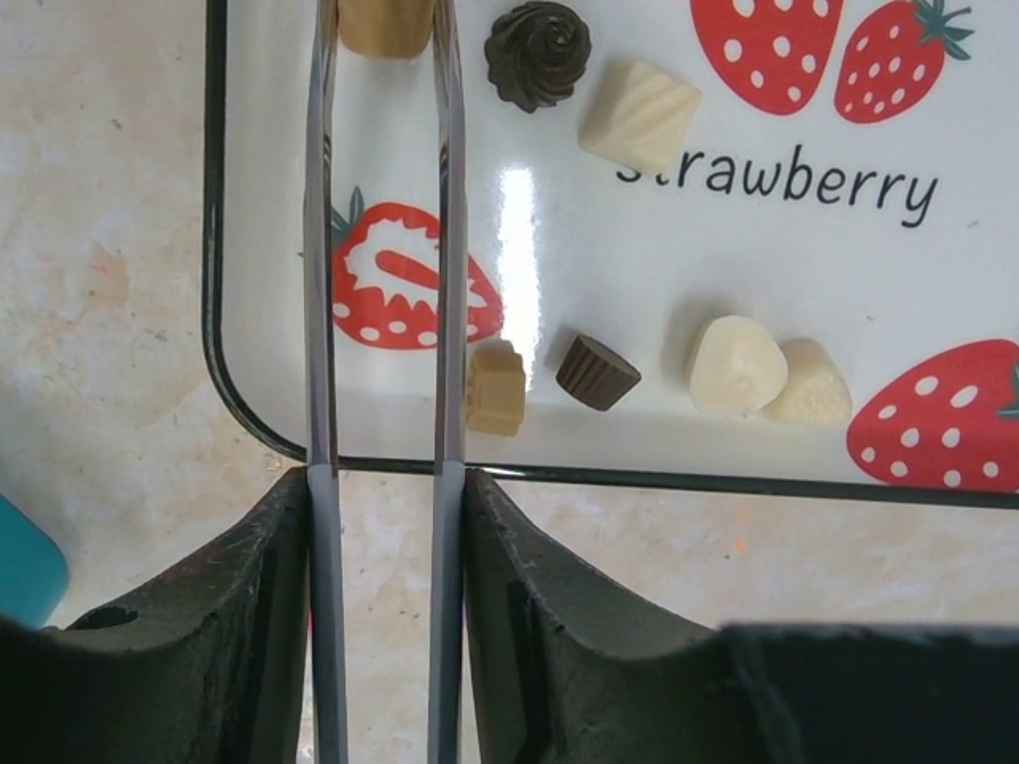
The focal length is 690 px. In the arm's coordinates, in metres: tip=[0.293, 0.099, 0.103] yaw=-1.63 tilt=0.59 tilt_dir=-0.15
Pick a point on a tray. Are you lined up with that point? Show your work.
Tray: at (903, 274)
Going straight down, the gripper lands at: (381, 378)
Error right in the picture ≈ 0.178 m
Error up in the picture ≈ 0.034 m
Picture right, in the arm's axes = (cos(yaw), sin(yaw)) = (cos(-1.63), sin(-1.63)) = (-0.059, -0.998)
Picture up, in the arm's axes = (-sin(yaw), cos(yaw)) = (0.998, -0.059)
Move = error right × picture right + error up × picture up = 0.178 × (-0.059, -0.998) + 0.034 × (0.998, -0.059) = (0.023, -0.180) m
Target = tip + move = (0.293, 0.099) + (0.023, -0.180) = (0.316, -0.081) m
Length of the move = √(0.023² + (-0.180)²) = 0.181 m
Lined up (within 0.02 m)? 0.181 ≥ 0.02, so no
